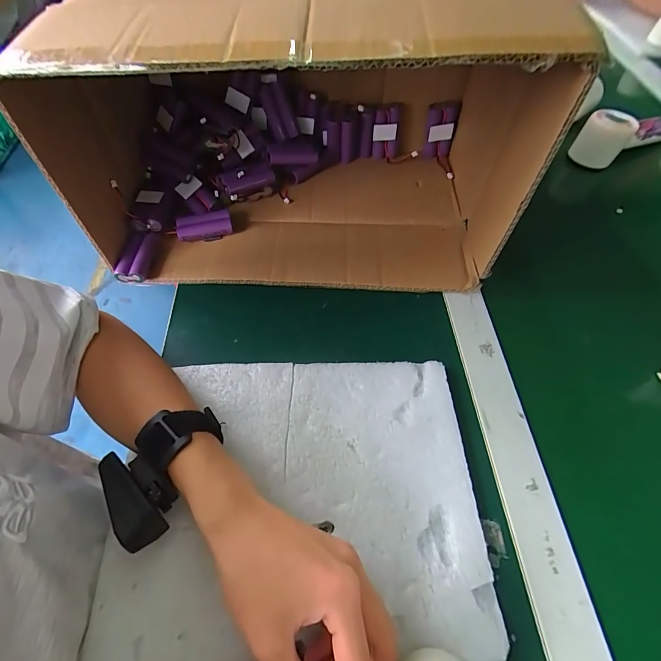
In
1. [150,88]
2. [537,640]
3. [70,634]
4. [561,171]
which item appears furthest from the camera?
[561,171]

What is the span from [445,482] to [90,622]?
0.896ft

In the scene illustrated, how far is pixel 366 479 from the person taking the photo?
0.963 ft

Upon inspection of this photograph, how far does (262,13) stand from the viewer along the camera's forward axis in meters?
0.306

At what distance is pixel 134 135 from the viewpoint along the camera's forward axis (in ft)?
1.349

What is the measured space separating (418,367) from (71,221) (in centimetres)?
202.6

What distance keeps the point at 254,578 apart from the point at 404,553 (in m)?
0.120

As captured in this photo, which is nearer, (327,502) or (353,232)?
(327,502)

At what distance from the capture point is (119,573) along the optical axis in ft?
0.821

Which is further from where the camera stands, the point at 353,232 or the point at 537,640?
the point at 353,232

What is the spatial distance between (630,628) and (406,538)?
1.471 ft

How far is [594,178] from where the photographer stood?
1.894 ft

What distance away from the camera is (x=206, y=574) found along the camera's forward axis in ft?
0.829

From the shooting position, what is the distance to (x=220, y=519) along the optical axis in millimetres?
216

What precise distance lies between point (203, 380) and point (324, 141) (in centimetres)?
38.1

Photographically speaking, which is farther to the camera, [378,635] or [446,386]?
[446,386]

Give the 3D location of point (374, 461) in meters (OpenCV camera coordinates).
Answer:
(0.034, 0.106, 0.301)

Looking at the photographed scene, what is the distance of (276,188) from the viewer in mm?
467

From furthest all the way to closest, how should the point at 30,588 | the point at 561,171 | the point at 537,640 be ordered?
1. the point at 561,171
2. the point at 537,640
3. the point at 30,588

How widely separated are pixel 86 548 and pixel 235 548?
0.422 feet

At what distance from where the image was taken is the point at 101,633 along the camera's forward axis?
234mm

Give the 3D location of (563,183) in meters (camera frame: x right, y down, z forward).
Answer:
(0.358, -0.231, 0.595)

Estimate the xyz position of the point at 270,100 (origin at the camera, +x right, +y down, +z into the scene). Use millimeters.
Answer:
(-79, -297, 452)
